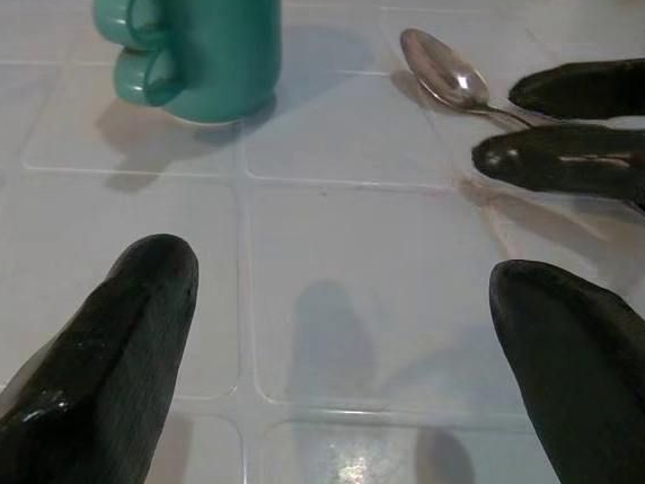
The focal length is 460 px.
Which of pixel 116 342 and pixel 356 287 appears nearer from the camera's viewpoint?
pixel 116 342

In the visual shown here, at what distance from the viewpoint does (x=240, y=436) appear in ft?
0.43

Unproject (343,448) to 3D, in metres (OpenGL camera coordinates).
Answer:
(0.006, -0.058, -0.130)

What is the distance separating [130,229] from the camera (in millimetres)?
187

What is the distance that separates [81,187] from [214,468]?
0.14 m

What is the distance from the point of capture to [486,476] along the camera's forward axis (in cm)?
12.6

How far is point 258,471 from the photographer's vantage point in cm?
12.5

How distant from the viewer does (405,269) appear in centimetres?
17.6

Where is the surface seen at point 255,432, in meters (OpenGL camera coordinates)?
(-0.019, -0.055, -0.132)

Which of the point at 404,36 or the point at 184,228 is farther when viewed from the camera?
the point at 404,36

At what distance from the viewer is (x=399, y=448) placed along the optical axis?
0.429 feet

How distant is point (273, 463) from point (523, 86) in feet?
0.71

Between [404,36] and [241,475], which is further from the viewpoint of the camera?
[404,36]

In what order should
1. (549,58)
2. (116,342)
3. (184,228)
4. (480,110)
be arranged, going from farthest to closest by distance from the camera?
(549,58) > (480,110) > (184,228) > (116,342)

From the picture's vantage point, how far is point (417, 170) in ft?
0.72

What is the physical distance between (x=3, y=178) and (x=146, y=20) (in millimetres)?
103

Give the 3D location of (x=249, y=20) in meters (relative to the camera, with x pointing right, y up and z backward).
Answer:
(-0.032, 0.097, -0.198)

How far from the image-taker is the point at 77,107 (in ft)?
0.81

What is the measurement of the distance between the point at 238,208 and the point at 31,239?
0.08m

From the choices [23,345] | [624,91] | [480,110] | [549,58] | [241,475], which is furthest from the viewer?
[549,58]

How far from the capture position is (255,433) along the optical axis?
0.13 meters

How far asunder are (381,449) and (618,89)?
200 millimetres

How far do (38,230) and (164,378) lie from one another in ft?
0.47
